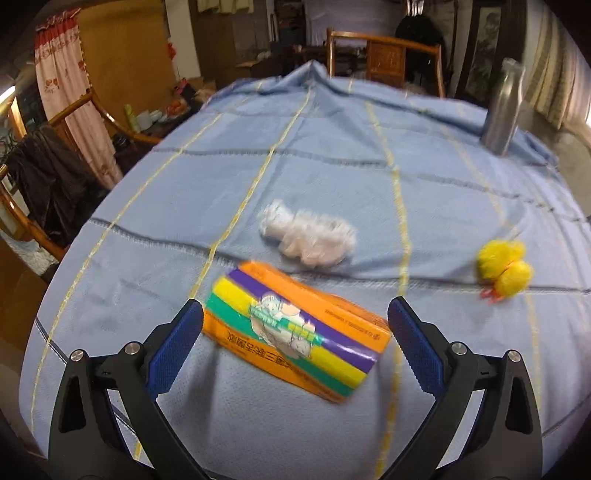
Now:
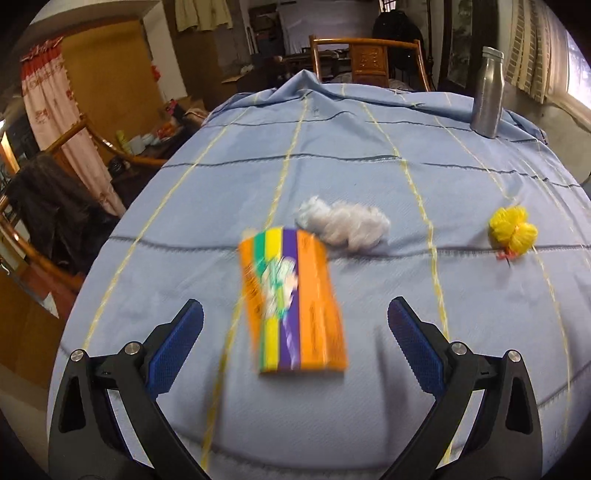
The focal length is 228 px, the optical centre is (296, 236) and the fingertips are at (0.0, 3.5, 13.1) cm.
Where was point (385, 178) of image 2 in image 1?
[369, 188]
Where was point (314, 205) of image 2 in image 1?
[273, 212]
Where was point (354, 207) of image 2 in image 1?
[316, 219]
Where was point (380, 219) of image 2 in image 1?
[343, 236]
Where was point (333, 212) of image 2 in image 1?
[292, 223]
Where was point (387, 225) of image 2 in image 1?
[350, 243]
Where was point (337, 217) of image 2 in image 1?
[294, 228]
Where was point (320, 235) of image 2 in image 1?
[278, 245]
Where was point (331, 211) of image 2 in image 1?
[290, 221]
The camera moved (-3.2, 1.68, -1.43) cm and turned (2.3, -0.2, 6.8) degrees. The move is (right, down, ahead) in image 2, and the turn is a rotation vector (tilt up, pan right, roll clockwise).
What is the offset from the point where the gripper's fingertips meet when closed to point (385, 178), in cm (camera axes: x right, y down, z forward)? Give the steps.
Match in image 1: (369, 188)
Lens distortion: too large to triangulate
Estimated depth ≈ 25.0 cm
Right of the camera ≈ 10.6 cm
Down from the camera ≈ -6.8 cm
From the fingertips = (right, down, depth) − fingertips = (10.6, -6.8, 25.0) − (0.0, 3.5, 13.1) = (10.6, -10.3, 11.9) cm
Between the fingers? no
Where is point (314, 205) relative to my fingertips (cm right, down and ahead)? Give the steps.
Match in image 1: (273, 212)
Lens distortion: small
Without the rotation = (273, 212) rotated by (-2.3, 0.2, -6.8) degrees = (272, 224)
Parallax in x = 272 − 314 = -42 px
Pixels from centre = 272 − 296 = -24 px
Depth = (focal length × move right − pixels from centre × move ahead) / parallax = (228 × (-3.2) − (-24) × (-1.43)) / (-42) = (-729.6 − 34.32) / (-42) = -763.92 / (-42) = 18.2 cm
Right of the camera = (x − centre x) × depth / focal length = (314 − 296) × 18.2 / 228 = 1.4 cm
Down from the camera = (y − centre y) × depth / focal length = (205 − 236) × 18.2 / 228 = -2.5 cm
From the fingertips = (right, down, depth) − fingertips = (1.4, -2.5, 18.2) − (0.0, 3.5, 13.1) = (1.4, -6.0, 5.1) cm
Between the fingers? no
